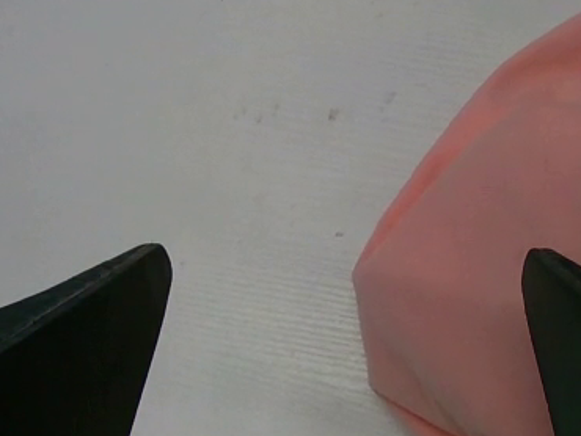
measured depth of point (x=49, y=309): 106 millimeters.
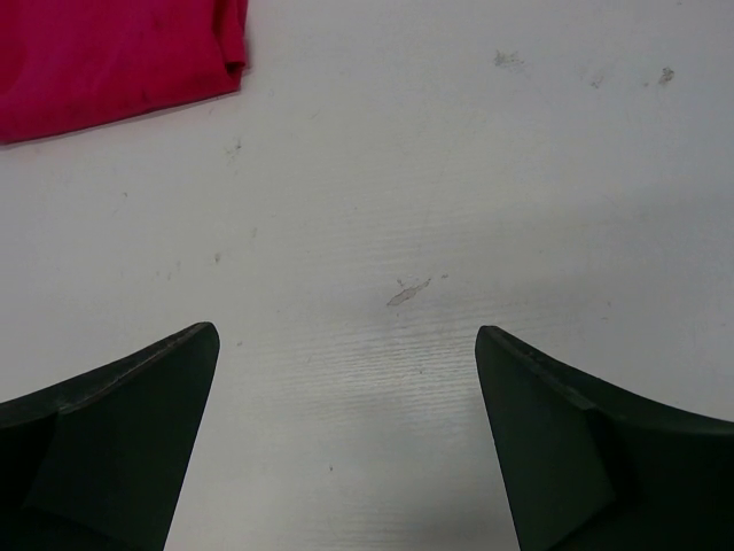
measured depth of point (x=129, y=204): 333 millimeters.
